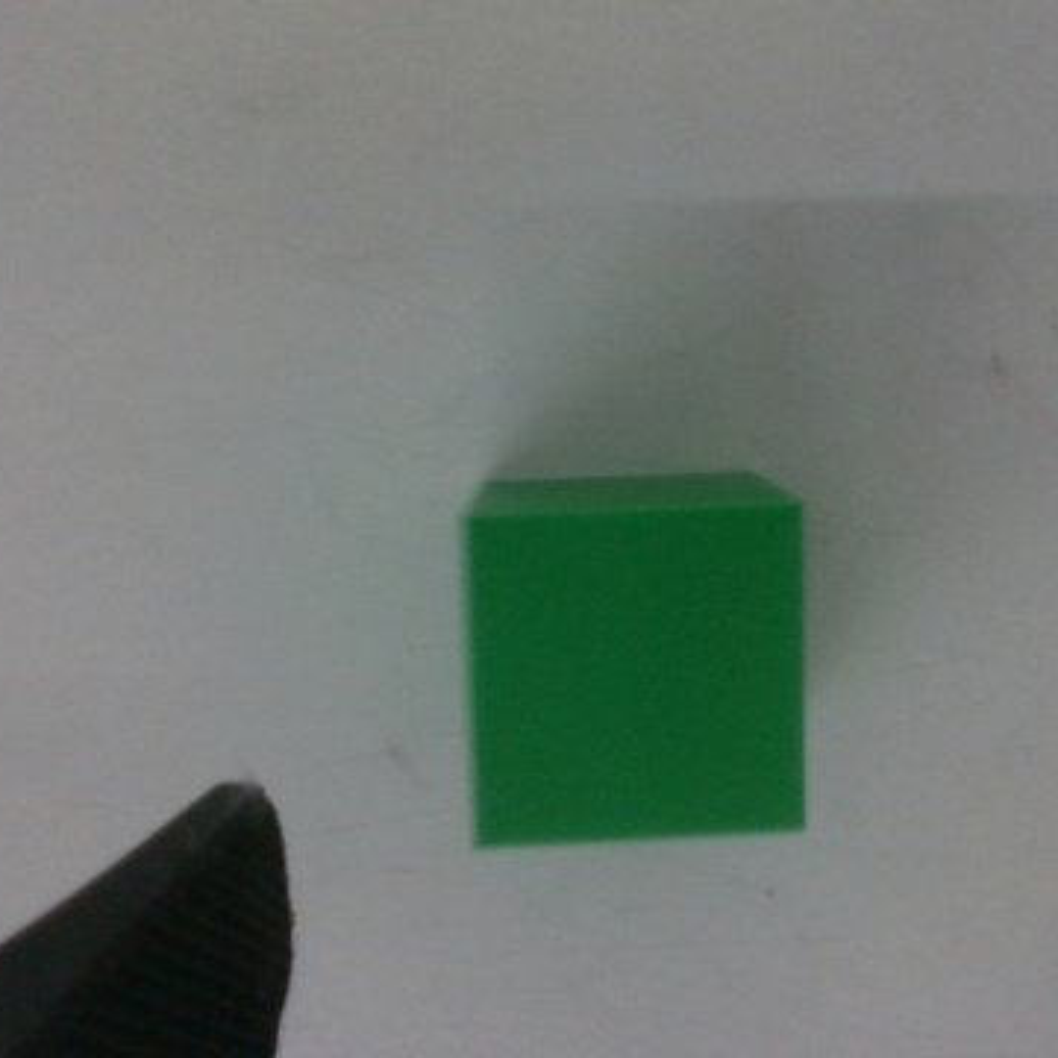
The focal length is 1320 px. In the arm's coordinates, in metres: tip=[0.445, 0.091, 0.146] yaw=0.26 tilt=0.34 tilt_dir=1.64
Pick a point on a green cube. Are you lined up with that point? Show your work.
Green cube: at (636, 659)
Where the gripper would land: (617, 737)
Offset right in the picture ≈ 0.003 m
Offset up in the picture ≈ 0.012 m
Picture right, in the arm's axes = (cos(yaw), sin(yaw)) = (cos(0.26), sin(0.26)) = (0.966, 0.257)
Picture up, in the arm's axes = (-sin(yaw), cos(yaw)) = (-0.257, 0.966)
Move = offset right × picture right + offset up × picture up = 0.003 × (0.966, 0.257) + 0.012 × (-0.257, 0.966) = (0.000, 0.012) m
Goal = tip + move = (0.445, 0.091) + (0.000, 0.012) = (0.445, 0.103) m
Length of the move = √(0.000² + 0.012²) = 0.012 m
Lined up (within 0.02 m)? 0.012 < 0.02, so yes
